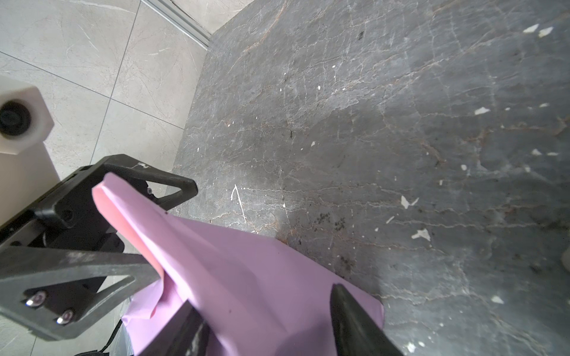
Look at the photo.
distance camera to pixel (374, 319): 145 mm
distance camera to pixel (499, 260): 118 mm
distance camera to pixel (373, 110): 193 mm
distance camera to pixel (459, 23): 159 mm
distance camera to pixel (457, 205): 136 mm
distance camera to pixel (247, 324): 74 mm
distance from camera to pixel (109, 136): 545 mm
